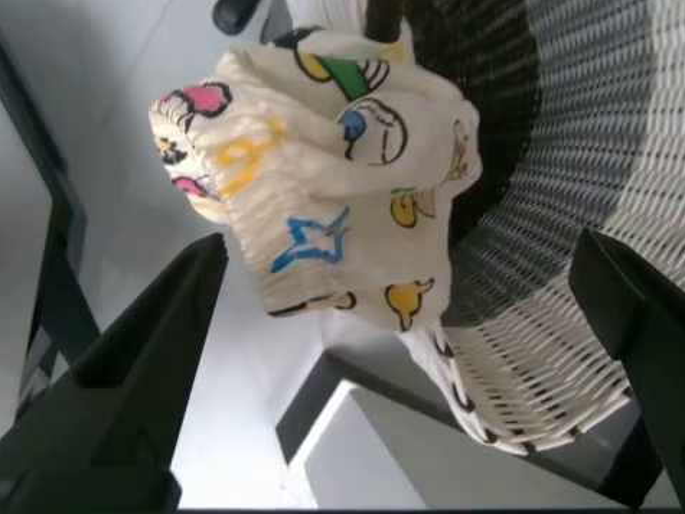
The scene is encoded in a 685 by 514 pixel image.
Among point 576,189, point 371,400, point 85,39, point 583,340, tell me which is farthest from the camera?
point 371,400

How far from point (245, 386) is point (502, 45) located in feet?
1.880

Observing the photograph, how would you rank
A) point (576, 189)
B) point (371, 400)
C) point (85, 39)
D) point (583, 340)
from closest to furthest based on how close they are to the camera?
1. point (583, 340)
2. point (576, 189)
3. point (85, 39)
4. point (371, 400)

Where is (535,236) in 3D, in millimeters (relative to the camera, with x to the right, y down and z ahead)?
(202, -22, 477)

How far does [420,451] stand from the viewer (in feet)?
1.860

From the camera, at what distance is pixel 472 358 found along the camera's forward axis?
0.377 meters

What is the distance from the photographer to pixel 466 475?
1.880 ft

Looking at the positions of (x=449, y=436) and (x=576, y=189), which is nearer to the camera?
(x=576, y=189)

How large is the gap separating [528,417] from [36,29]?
620 millimetres

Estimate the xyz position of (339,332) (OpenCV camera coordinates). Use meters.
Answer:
(-0.003, 0.116, 0.722)

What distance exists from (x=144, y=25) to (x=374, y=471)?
57.2cm

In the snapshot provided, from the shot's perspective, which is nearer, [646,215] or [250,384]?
[646,215]

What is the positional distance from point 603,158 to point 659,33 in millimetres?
114

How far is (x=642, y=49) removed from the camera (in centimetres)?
40.0

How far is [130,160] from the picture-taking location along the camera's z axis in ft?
1.908

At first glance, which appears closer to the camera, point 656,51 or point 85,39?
point 656,51

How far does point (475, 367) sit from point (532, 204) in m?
0.228

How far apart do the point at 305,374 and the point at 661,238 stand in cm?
51.4

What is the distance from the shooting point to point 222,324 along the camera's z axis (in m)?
0.667

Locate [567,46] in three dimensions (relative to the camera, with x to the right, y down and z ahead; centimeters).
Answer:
(23.8, -22.2, 47.8)

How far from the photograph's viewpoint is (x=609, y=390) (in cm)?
30.6

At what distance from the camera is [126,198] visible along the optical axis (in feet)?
1.937

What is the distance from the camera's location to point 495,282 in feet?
1.536
